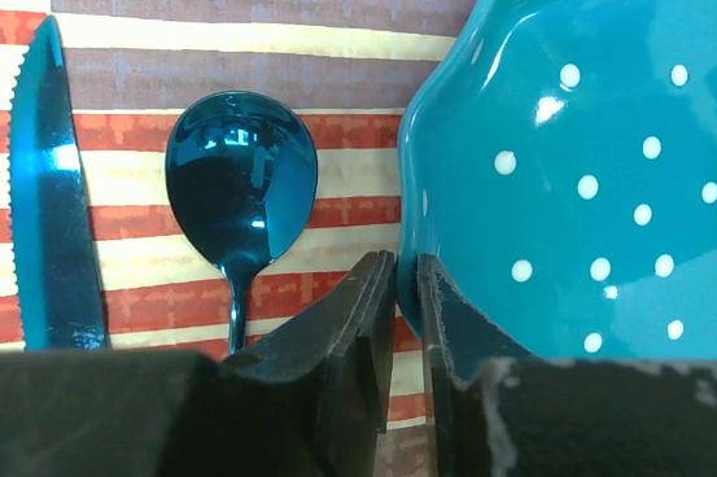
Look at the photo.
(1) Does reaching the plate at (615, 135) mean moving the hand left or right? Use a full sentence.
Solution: Horizontally, the plate at (615, 135) is offset from the gripper to the right.
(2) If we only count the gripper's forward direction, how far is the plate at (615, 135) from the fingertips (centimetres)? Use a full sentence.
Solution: Measured along the approach axis, the fingertips are short of the plate at (615, 135) by 4.6cm.
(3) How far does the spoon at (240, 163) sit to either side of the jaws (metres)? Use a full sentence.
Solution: I need to move sideways to line up with the spoon at (240, 163), and the move is 0.046m to the left.
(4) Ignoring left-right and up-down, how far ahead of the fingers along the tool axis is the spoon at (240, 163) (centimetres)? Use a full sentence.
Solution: Depth-wise, along the approach, the spoon at (240, 163) lies in front of the fingers by 1.5cm.
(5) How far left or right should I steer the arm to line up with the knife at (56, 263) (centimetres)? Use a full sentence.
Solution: Centering the tool tip on the knife at (56, 263) calls for a sideways translation of 9.4cm to the left.
